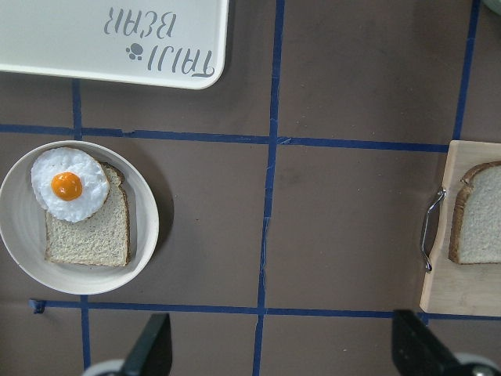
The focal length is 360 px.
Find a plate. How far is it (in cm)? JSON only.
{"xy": [21, 215], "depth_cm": 46.2}
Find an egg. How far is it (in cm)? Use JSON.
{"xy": [70, 184], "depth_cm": 43.1}
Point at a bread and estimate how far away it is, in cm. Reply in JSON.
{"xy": [475, 231], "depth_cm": 46.8}
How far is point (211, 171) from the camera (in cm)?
46.7
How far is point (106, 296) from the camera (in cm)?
49.9
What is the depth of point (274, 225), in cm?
48.5
